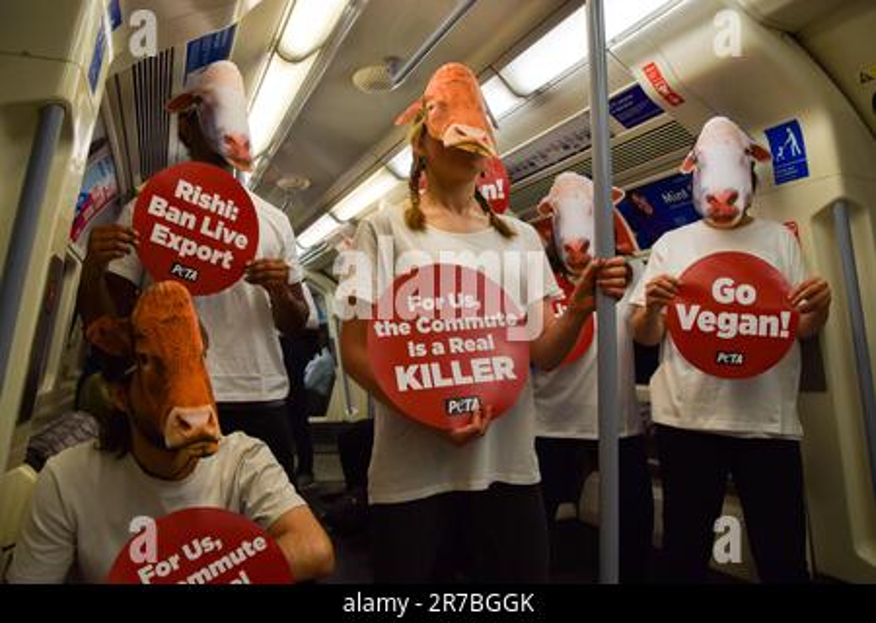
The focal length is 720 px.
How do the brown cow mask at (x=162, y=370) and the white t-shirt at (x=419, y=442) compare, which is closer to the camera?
brown cow mask
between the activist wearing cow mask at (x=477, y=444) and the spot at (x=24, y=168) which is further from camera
activist wearing cow mask at (x=477, y=444)
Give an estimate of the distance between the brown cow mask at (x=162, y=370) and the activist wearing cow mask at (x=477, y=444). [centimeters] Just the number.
77.6
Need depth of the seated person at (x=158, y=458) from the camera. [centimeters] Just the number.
144.4
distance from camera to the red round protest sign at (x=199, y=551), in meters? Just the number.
1.349
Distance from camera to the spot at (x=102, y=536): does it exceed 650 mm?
yes
